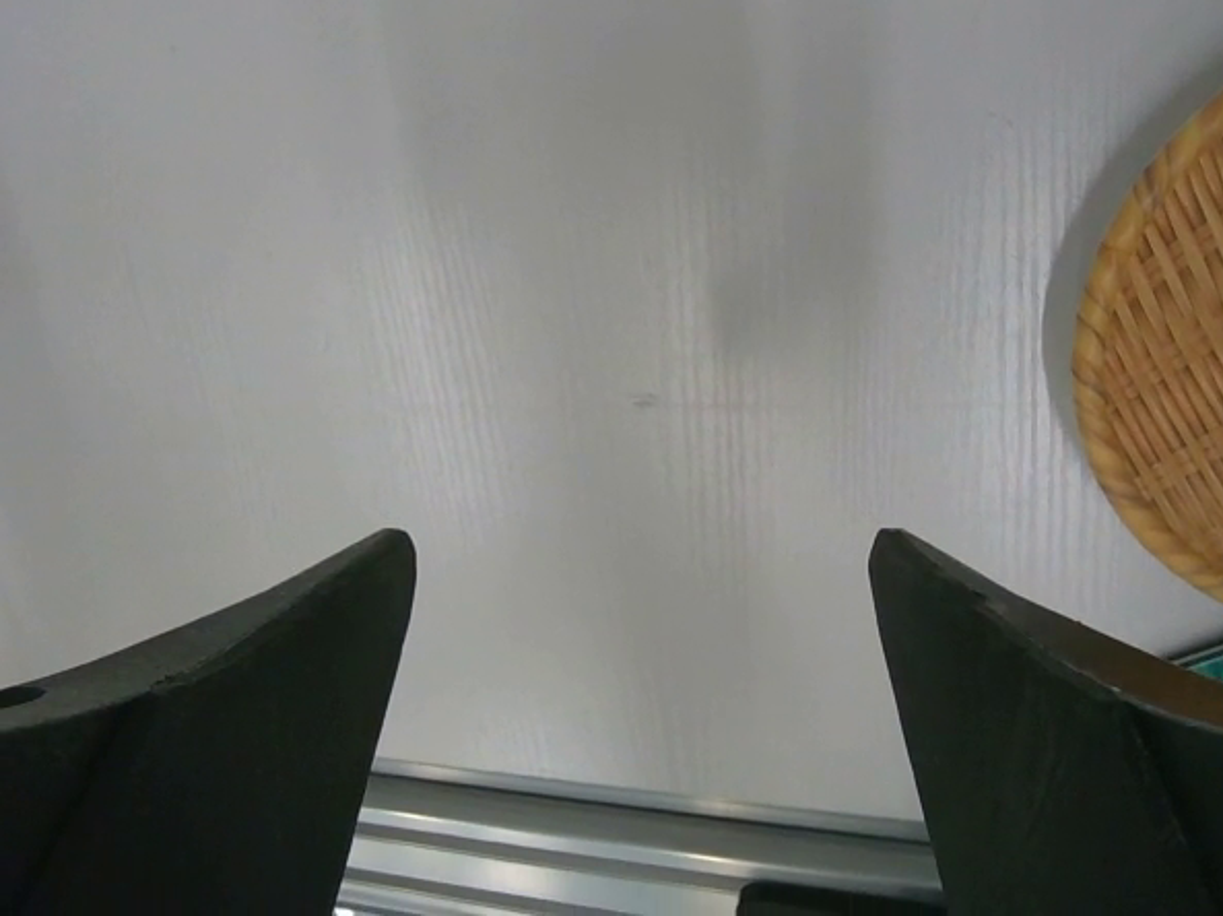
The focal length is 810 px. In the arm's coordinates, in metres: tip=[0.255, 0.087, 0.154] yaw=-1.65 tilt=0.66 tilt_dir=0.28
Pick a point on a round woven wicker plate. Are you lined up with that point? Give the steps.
Round woven wicker plate: pixel (1199, 326)
Where the gripper would land if lowered straight down: (748, 387)
Offset right in the image ≈ 0.131 m
Offset up in the image ≈ 0.029 m
Image right, in the arm's axes = (cos(yaw), sin(yaw)) = (cos(-1.65), sin(-1.65)) = (-0.079, -0.997)
Image up, in the arm's axes = (-sin(yaw), cos(yaw)) = (0.997, -0.079)
Move = offset right × image right + offset up × image up = 0.131 × (-0.079, -0.997) + 0.029 × (0.997, -0.079) = (0.019, -0.133) m
Target = tip + move = (0.255, 0.087) + (0.019, -0.133) = (0.274, -0.046) m
Distance to move = √(0.019² + (-0.133)²) = 0.134 m
Lined up (within 0.02 m)? 0.134 ≥ 0.02, so no
